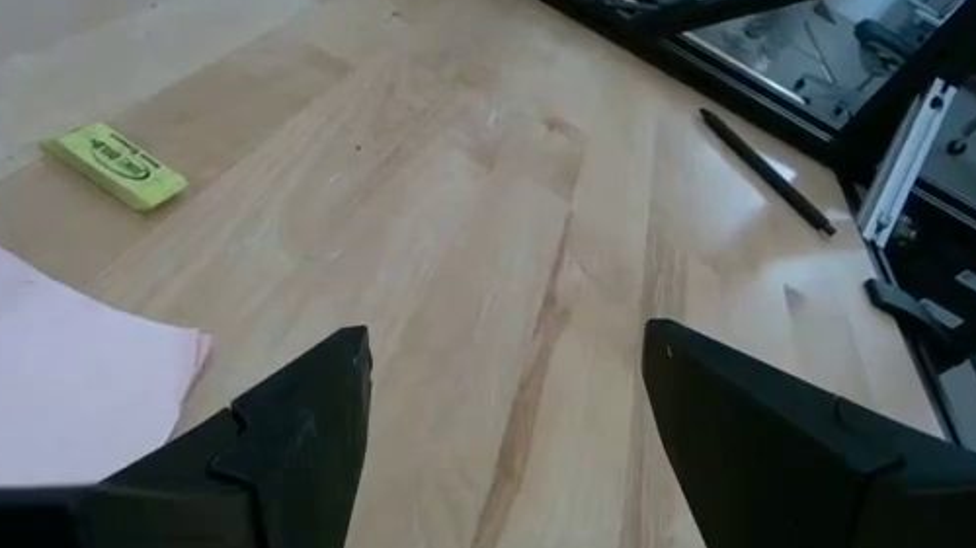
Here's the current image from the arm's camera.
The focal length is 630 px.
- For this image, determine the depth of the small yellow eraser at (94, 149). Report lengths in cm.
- roughly 22.2cm
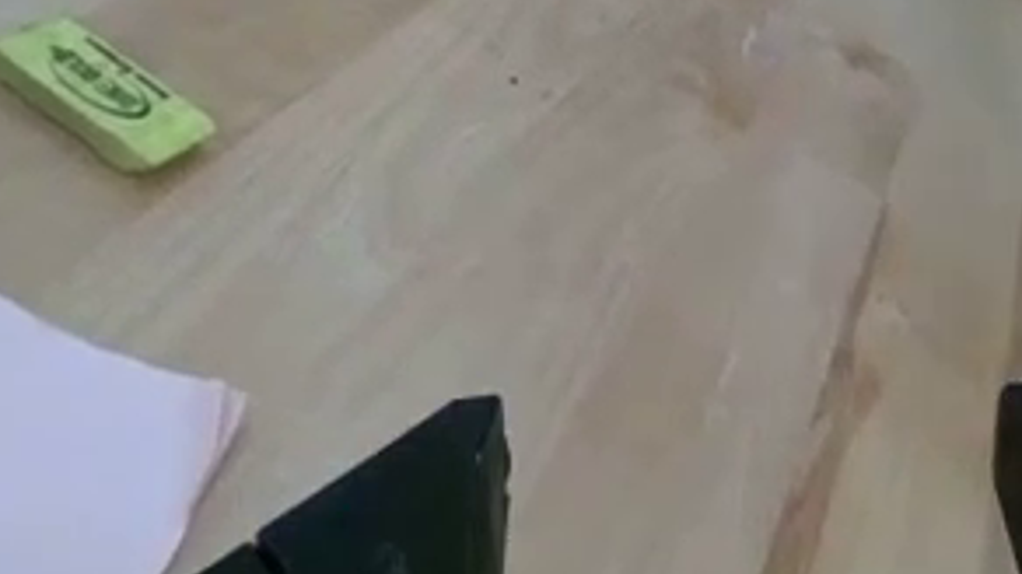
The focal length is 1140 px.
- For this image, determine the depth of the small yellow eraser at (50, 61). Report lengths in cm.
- roughly 22.7cm
